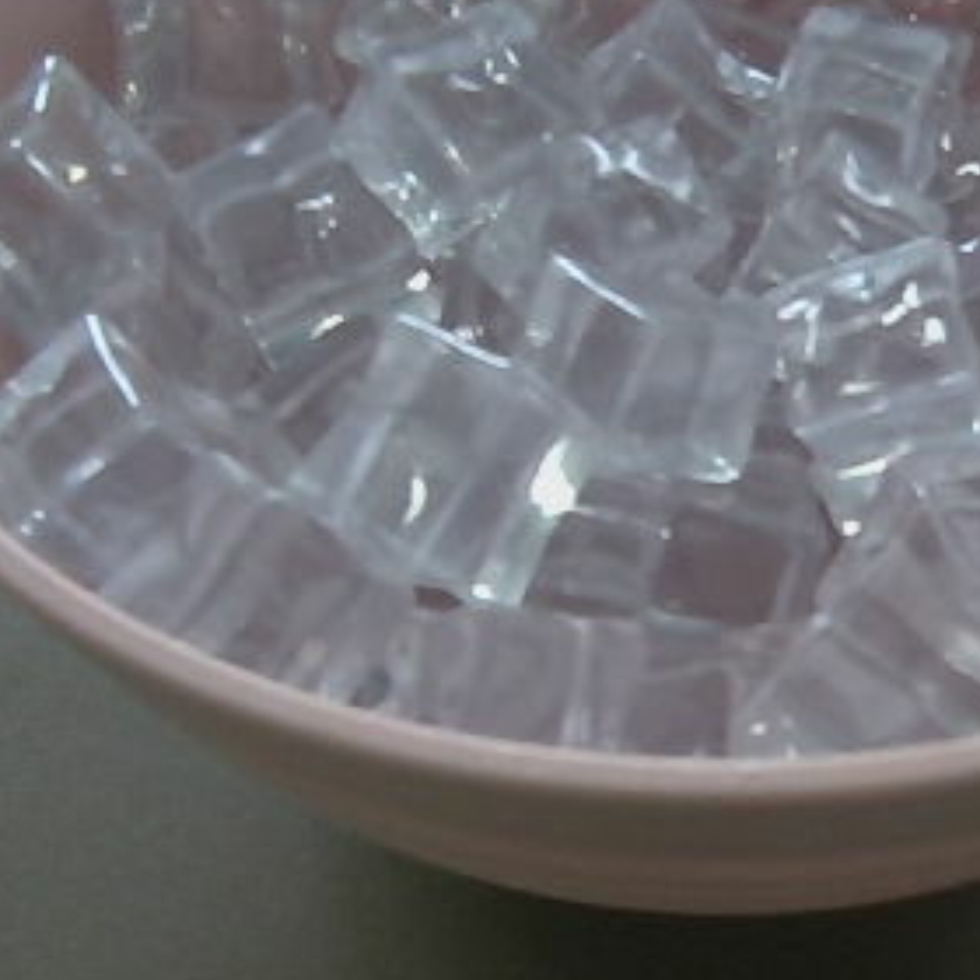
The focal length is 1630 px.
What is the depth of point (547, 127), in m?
0.22
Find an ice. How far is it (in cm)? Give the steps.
Position in the image: (218, 40)
Edge pixels: (117, 57), (334, 57)
Apparent size = 334 − 117 = 217 px
Physical size ≈ 2.9 cm
Distance from the camera = focal length × physical size ÷ apparent size = 1630 × 2.9 ÷ 217 = 21.8 cm
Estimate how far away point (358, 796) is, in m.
0.15
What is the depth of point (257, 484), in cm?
17.8
